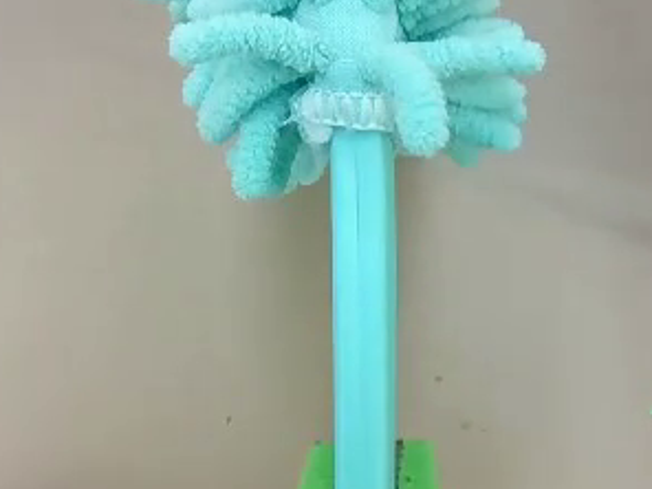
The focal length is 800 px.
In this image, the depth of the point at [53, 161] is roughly 41.5 cm.
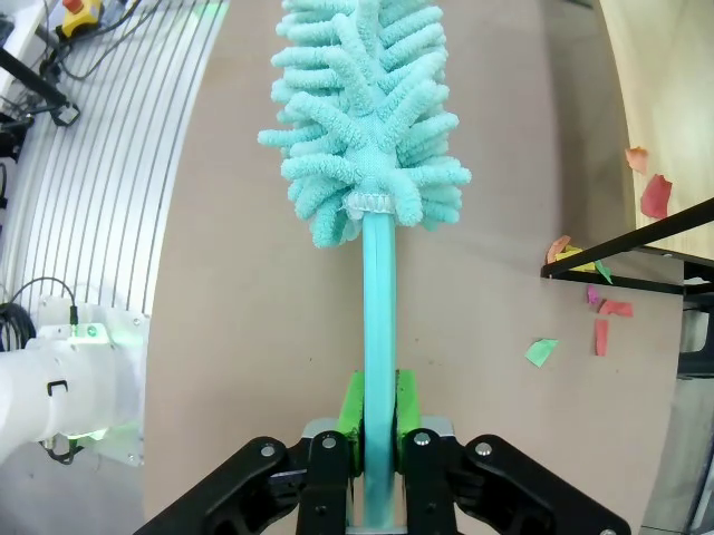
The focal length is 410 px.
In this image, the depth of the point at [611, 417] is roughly 32.0 cm.
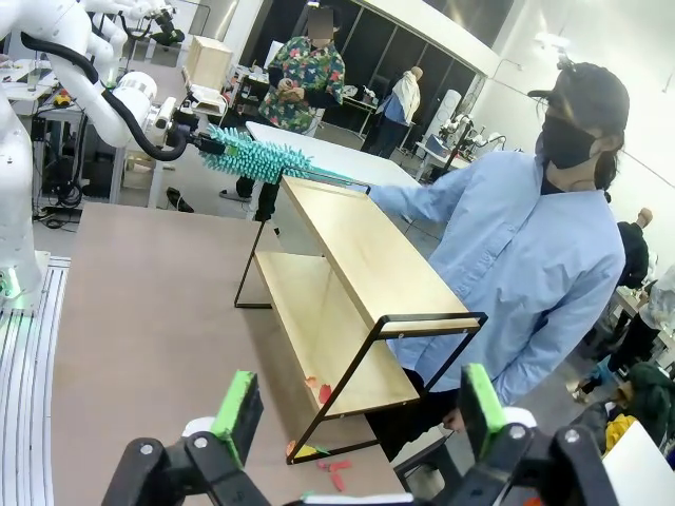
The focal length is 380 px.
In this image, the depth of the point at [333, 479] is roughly 56.5 cm.
